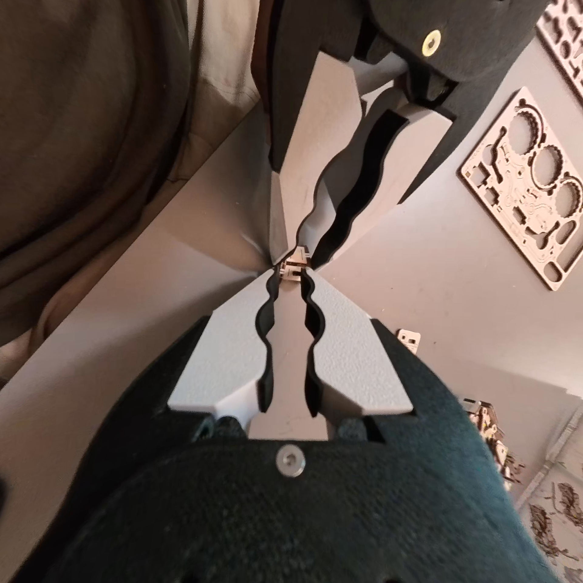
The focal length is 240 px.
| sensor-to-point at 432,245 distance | 7.9in |
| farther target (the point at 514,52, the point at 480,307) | the point at 480,307 |
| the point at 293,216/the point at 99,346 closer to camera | the point at 293,216 |
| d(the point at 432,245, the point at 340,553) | 8.3in |
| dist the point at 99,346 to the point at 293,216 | 5.5in |
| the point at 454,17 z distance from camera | 3.0in |
